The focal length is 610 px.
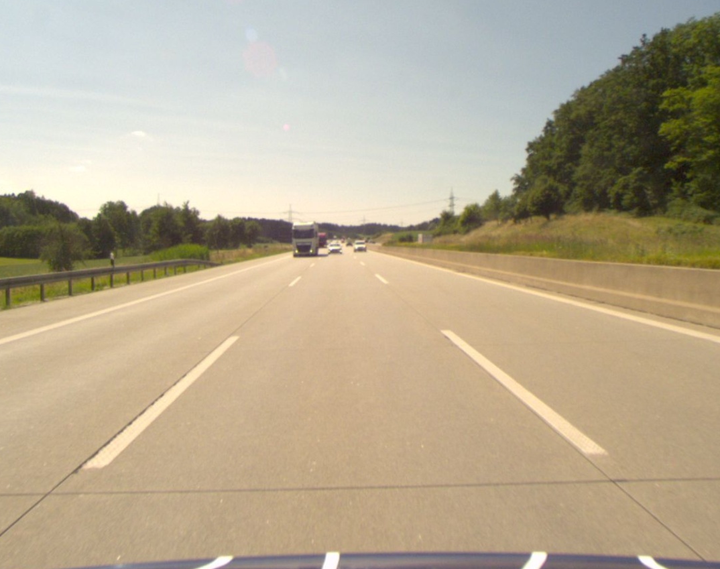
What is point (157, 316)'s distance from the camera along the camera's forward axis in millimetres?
14327

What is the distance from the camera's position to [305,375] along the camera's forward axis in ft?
25.2

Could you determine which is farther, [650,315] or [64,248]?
[64,248]

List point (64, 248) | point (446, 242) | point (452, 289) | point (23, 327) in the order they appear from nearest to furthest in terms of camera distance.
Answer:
point (23, 327) → point (452, 289) → point (446, 242) → point (64, 248)

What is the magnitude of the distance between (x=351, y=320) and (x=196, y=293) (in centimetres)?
964

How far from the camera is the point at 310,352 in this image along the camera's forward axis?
30.3 ft

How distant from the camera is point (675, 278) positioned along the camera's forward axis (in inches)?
445

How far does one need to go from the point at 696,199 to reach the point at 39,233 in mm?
77431

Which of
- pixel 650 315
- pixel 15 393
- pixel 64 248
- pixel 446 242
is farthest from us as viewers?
pixel 64 248

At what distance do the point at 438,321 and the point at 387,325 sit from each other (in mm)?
1084

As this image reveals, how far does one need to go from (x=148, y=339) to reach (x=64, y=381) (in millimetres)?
3185

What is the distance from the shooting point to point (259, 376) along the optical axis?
7684 millimetres

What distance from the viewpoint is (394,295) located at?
17.8m

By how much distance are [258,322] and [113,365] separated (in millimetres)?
4422

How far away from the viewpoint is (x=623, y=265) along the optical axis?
1386 centimetres

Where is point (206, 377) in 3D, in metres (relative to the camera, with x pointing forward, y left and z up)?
(7.65, 1.96, -1.16)

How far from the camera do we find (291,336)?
10833 mm

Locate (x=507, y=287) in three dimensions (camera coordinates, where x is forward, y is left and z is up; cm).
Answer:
(1922, -448, -8)

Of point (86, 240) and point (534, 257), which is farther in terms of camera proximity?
point (86, 240)

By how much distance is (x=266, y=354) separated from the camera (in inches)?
362

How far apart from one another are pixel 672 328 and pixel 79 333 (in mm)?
10997

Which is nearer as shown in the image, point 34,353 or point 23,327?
point 34,353

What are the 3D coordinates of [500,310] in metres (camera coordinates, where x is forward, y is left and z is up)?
(13.49, -2.99, -0.54)
